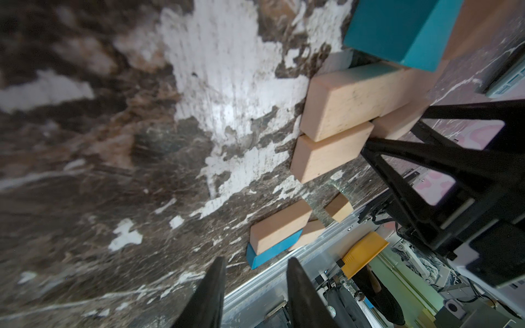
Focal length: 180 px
Query: If the end effector should aim straight at the teal block near <402, 31>, what in-plane move is needed? Answer in inches. Leave out the unit. Count right and down as positive.
Result: 2.1, -3.9
Query: Relative to the gripper's current aim, how far over and up or down is the tan rectangle near <318, 157>? Answer in inches. Leave out the unit. Positive means right and down.
Result: 1.5, -1.6
Query: How far forward along the approach axis does the tan rectangle near <318, 157> sit relative to the gripper's fingertips? Answer in inches. Leave out the unit.
Result: 1.6
